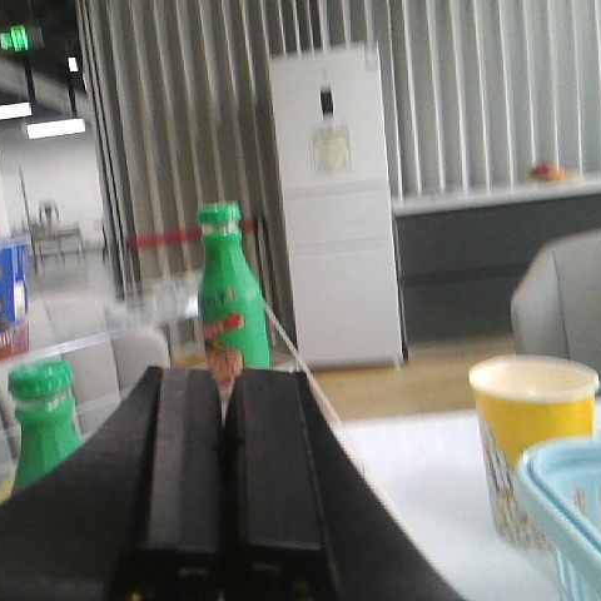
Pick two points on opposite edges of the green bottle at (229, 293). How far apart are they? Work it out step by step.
Physical span ~ 5.9 cm
Edges: (198, 299), (259, 289)
Apparent span = sqrt((259 - 198)**2 + (299 - 289)**2) = 62 px
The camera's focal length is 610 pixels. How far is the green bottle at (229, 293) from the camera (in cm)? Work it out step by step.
Depth = focal length * physical span / apparent span = 610 * 5.9 / 62 = 58.0 cm
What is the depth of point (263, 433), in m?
0.09
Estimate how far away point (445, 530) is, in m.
0.69
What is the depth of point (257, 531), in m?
0.07
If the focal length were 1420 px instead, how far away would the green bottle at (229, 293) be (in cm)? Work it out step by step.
Depth = focal length * physical span / apparent span = 1420 * 5.9 / 62 = 135.1 cm
